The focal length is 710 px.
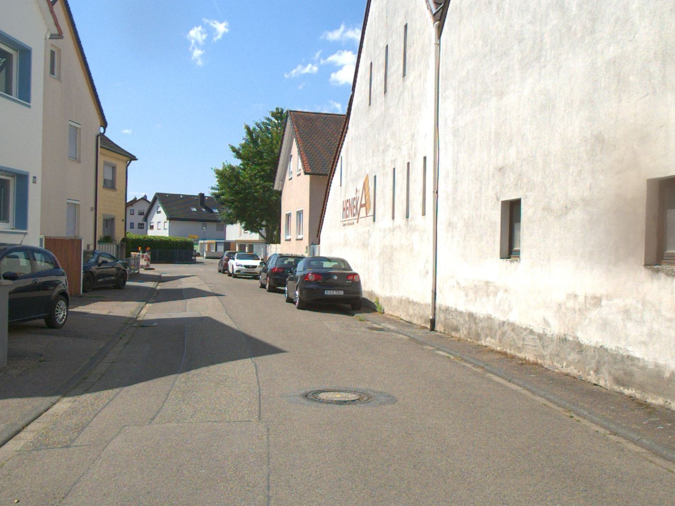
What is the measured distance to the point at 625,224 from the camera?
8331 mm

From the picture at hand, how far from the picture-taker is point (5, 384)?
807 cm

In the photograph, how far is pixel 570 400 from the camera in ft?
26.1

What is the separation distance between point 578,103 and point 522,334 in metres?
3.40

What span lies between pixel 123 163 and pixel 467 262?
33.6 m

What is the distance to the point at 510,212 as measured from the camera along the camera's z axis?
38.1 feet

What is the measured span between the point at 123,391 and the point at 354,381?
264cm

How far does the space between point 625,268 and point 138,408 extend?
5.62 meters

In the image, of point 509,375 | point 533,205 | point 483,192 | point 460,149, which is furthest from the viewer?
point 460,149

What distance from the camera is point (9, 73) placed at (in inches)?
666

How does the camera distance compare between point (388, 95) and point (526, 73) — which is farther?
point (388, 95)

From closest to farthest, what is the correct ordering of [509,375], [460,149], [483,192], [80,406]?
[80,406] → [509,375] → [483,192] → [460,149]

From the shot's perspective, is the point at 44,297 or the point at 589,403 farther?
the point at 44,297

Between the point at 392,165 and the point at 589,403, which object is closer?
the point at 589,403

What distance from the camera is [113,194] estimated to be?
4122 centimetres

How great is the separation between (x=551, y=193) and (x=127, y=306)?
12806 mm

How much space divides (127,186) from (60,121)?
16.6 metres

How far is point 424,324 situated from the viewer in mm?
15418

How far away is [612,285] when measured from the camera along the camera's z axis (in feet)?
28.0

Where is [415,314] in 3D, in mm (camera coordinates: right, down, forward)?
(1744, 1320, 16102)

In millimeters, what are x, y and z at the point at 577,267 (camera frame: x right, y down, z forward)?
(3121, 185, 9298)

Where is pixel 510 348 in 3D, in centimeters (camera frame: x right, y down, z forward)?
(271, 142, 1120)

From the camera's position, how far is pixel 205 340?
12.2 meters
